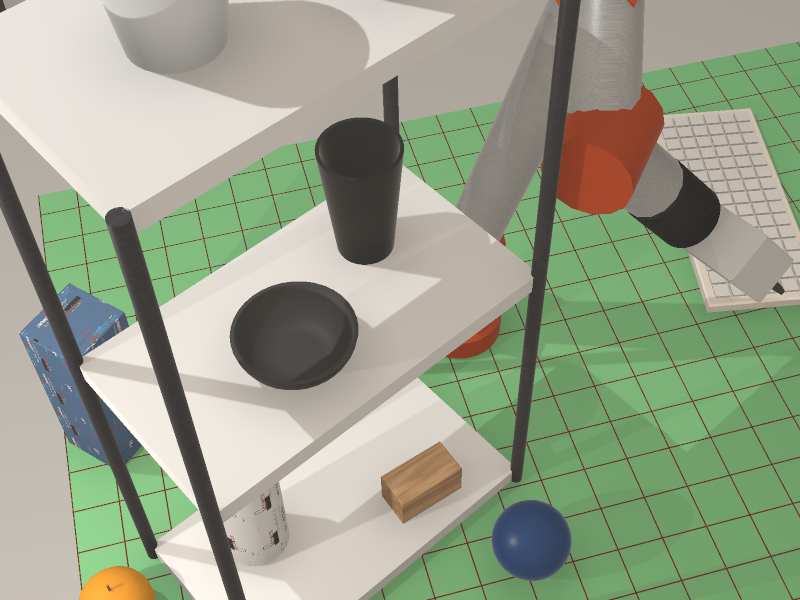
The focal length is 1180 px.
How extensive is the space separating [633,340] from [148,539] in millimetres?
547

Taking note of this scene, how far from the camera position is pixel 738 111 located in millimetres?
1469

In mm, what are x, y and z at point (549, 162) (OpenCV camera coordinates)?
(103, -95, 817)

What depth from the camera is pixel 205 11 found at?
1.952ft

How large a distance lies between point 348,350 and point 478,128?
2.252ft

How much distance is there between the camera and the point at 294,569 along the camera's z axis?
110.0 cm

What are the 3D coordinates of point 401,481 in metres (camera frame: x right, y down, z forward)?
(0.001, 0.171, 1.110)

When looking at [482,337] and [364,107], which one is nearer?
[482,337]

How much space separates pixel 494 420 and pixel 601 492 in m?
0.13

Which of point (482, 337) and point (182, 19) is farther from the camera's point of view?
point (482, 337)

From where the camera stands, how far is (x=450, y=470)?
111.6 centimetres

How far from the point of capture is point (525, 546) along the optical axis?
105.6 cm

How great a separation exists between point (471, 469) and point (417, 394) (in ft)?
0.34

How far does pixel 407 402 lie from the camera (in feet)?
3.97

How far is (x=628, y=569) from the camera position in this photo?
43.76 inches

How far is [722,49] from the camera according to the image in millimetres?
2549

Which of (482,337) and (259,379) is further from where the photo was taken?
(482,337)
